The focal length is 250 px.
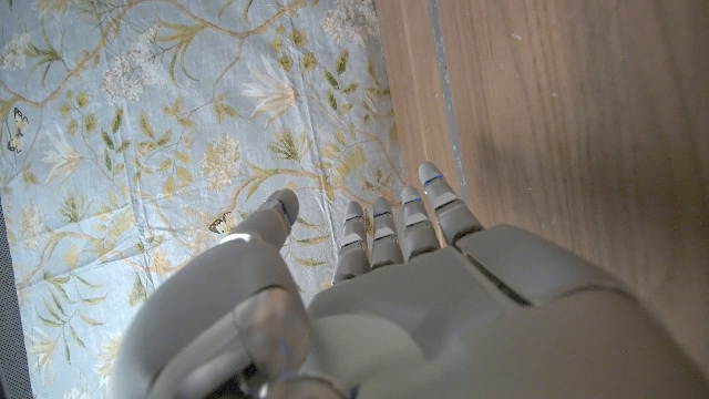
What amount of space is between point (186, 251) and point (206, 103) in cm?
25.1

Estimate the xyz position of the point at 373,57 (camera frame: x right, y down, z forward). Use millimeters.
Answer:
(49, -270, 488)

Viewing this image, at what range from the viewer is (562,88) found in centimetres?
12.3

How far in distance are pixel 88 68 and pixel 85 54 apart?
0.025 meters

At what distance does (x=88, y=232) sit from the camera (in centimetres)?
46.9

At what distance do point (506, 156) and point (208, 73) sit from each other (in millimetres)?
512

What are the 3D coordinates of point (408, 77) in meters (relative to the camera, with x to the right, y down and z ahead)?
(0.087, -0.174, 0.362)

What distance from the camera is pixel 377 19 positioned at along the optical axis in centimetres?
49.0

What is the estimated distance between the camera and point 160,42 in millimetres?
470

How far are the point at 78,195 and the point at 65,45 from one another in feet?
0.904

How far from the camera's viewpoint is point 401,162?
19.44 inches

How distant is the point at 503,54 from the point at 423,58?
0.502 ft

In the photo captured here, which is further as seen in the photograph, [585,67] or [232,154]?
[232,154]

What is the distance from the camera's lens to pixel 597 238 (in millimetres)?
119

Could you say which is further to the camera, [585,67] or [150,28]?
[150,28]

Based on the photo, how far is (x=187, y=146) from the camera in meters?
0.451

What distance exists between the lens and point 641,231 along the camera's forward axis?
10.0 cm

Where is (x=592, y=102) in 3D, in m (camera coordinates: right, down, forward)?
(0.108, -0.042, 0.110)

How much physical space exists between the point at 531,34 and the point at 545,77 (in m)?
0.024

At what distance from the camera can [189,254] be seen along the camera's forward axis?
1.447ft

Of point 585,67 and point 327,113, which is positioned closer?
point 585,67
